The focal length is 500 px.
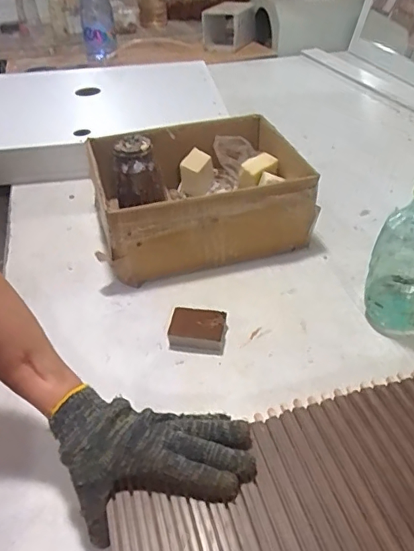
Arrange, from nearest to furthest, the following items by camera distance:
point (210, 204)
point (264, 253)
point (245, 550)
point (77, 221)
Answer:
point (245, 550), point (210, 204), point (264, 253), point (77, 221)

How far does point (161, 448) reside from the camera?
0.45 m

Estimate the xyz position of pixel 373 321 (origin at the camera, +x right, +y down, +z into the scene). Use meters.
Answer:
(0.221, 0.062, 0.662)

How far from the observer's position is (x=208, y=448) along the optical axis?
1.484 feet

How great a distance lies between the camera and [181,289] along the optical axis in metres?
0.73

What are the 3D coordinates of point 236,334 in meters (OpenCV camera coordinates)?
(0.039, 0.078, 0.661)

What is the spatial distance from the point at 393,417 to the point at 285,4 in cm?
165.3

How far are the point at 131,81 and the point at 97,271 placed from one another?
807mm

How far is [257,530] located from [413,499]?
137 mm

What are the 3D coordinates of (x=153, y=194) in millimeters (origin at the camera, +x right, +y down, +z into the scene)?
(-82, -124, 763)

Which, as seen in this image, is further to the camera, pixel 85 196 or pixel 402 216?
pixel 85 196

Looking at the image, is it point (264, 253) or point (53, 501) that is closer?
point (53, 501)

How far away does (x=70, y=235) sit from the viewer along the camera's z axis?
0.86m

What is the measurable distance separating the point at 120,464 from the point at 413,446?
0.27 meters

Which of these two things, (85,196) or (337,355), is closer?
(337,355)

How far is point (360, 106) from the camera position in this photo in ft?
4.26

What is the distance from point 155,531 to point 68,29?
1937 millimetres

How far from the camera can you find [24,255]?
81.5cm

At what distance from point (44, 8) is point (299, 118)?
1268 mm

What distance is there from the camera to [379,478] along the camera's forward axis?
0.45 meters

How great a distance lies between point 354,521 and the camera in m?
0.42

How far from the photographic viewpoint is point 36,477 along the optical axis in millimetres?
511

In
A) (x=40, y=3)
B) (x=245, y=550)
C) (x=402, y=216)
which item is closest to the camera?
(x=245, y=550)
